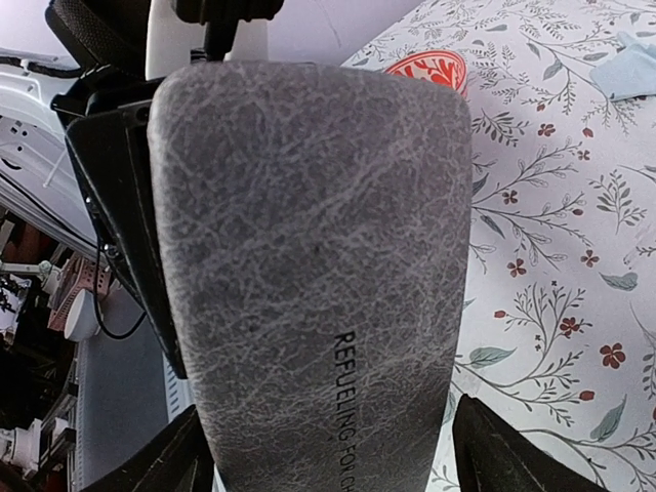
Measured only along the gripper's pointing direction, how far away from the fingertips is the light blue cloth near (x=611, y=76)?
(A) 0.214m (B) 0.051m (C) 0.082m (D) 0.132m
A
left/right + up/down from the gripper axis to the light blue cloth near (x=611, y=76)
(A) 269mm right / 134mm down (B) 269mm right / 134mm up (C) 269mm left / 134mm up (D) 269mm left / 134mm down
B
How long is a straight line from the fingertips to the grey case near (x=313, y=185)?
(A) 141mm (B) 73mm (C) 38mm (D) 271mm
B
